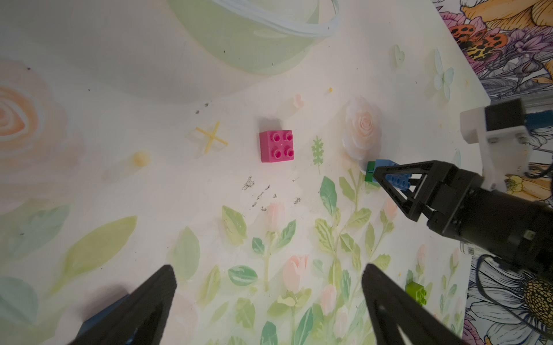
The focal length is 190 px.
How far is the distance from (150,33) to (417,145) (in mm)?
469

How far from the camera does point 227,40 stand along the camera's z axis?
0.197 m

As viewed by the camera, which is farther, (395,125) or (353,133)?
(395,125)

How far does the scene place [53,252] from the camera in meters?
0.138

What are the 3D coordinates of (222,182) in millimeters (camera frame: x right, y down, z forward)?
(-48, 15, 196)

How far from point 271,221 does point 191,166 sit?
104mm

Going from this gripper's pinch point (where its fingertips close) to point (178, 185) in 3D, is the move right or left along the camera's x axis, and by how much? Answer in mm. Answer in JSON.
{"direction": "left", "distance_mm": 84}

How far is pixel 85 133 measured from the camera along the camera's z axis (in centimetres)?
14.5

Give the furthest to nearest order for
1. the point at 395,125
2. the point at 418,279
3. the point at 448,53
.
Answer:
1. the point at 448,53
2. the point at 418,279
3. the point at 395,125

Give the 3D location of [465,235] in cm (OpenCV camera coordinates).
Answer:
(20.7, 6.8, 20.5)

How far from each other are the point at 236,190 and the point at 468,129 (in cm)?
28.5

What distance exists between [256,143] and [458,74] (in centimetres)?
61.6

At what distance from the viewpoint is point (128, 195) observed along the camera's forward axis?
0.519ft

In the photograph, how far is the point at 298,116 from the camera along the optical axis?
0.243 metres

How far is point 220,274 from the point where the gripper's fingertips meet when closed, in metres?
0.124

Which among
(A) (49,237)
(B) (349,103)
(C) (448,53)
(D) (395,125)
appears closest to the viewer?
(A) (49,237)

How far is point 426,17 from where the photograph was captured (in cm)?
41.1

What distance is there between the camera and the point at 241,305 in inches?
8.20

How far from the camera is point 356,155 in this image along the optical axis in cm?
29.8

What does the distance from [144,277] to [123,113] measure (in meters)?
0.129

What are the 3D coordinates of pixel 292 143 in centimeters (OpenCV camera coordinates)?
(2.5, -2.4, 21.6)

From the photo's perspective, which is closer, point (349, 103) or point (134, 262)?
point (134, 262)

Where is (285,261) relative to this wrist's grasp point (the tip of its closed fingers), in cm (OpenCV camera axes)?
(1.8, 5.7, 14.0)

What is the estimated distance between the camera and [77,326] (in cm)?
14.5

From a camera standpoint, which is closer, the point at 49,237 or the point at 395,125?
the point at 49,237

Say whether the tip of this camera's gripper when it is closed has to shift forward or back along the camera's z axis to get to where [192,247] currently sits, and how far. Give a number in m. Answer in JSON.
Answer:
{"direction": "forward", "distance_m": 0.088}

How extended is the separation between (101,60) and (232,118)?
0.358ft
